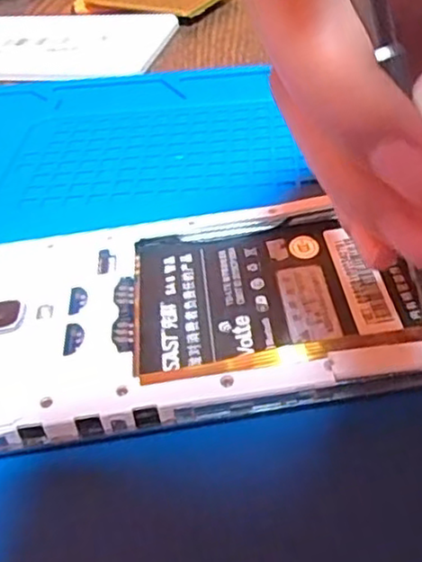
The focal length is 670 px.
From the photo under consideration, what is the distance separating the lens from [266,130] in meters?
0.249

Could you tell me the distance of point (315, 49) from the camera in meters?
0.103

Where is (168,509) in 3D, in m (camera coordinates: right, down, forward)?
(-0.008, 0.045, 0.139)

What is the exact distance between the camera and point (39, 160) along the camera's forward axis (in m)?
0.252

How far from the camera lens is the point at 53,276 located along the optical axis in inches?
7.20

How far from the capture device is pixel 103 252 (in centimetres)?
19.0

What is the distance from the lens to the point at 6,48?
0.331 m

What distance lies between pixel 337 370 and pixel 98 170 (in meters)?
0.131

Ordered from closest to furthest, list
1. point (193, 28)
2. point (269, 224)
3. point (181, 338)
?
1. point (181, 338)
2. point (269, 224)
3. point (193, 28)

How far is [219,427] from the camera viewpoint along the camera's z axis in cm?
14.9

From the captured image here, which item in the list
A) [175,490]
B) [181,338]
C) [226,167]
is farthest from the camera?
[226,167]

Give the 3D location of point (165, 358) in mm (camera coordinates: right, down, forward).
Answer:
(-11, 18, 162)

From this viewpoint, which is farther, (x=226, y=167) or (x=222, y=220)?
(x=226, y=167)

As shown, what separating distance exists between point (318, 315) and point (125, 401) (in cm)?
5.1

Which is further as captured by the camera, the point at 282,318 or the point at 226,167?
the point at 226,167

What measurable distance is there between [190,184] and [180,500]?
0.384ft

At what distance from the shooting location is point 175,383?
150 millimetres

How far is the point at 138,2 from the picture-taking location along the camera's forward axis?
14.16 inches

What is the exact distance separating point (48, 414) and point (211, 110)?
0.155 m

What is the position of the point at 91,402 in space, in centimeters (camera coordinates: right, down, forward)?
(-2.6, 2.6, 14.9)

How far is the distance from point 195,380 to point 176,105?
154 mm

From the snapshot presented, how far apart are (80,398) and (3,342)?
1.12 inches

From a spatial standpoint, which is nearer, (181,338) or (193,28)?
(181,338)
